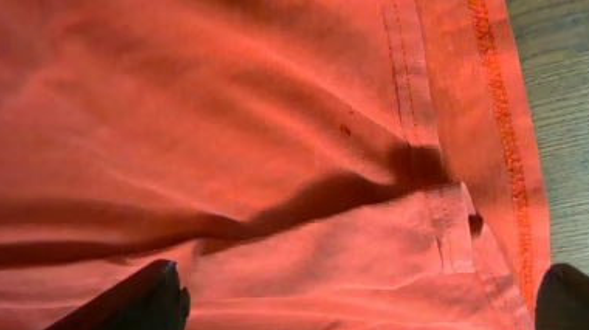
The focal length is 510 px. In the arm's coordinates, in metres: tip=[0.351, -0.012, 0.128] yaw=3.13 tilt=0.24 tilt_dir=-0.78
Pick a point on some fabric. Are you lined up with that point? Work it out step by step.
Fabric: pixel (197, 76)
Going straight down, the gripper lands at: (414, 102)
Gap right in the image ≈ -0.104 m
Gap up in the image ≈ 0.008 m
Image right, in the arm's axes = (cos(yaw), sin(yaw)) = (cos(3.13), sin(3.13)) = (-1.000, 0.012)
Image up, in the arm's axes = (-sin(yaw), cos(yaw)) = (-0.012, -1.000)
Move = gap right × image right + gap up × image up = -0.104 × (-1.000, 0.012) + 0.008 × (-0.012, -1.000) = (0.104, -0.009) m
New position = tip + move = (0.351, -0.012) + (0.104, -0.009) = (0.455, -0.021) m
Distance to move = √(0.104² + (-0.009)²) = 0.104 m
Lined up (within 0.02 m)? 0.104 ≥ 0.02, so no
